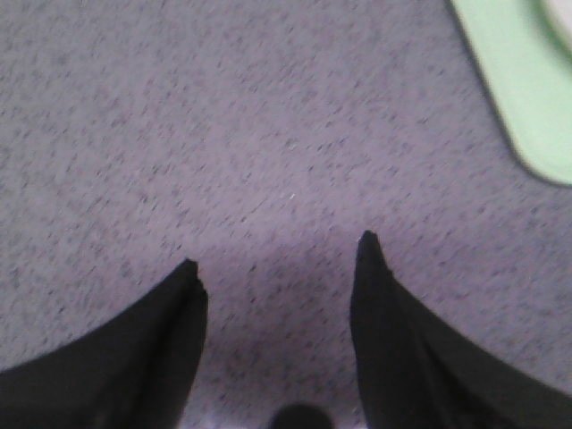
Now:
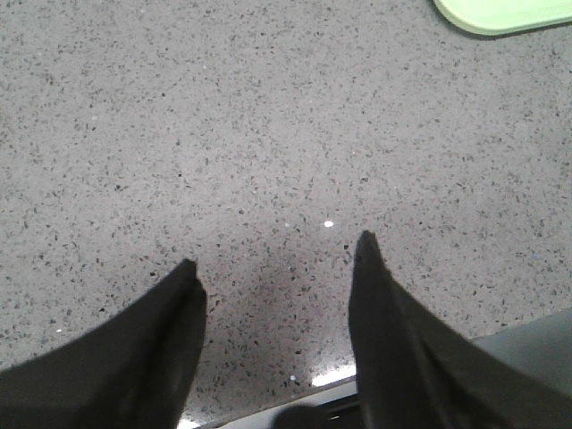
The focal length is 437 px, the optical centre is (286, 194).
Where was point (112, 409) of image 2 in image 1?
on the gripper
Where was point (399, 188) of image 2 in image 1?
hidden
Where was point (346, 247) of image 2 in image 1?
hidden
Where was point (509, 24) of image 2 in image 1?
out of view
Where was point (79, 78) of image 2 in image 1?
[170, 198]
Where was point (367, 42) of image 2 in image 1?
[442, 181]
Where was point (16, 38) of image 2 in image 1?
[118, 155]
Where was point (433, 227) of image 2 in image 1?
hidden
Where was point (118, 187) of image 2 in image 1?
hidden
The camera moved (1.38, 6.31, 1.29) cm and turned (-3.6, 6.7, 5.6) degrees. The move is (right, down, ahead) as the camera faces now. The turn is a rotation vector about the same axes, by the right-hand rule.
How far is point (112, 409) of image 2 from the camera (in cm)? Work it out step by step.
Same point in image 1: it moves with the camera, so can't triangulate
Estimated depth ≈ 6.6 cm
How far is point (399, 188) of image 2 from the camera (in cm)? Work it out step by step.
Same point in image 1: hidden, so can't triangulate
Estimated depth ≈ 25.2 cm
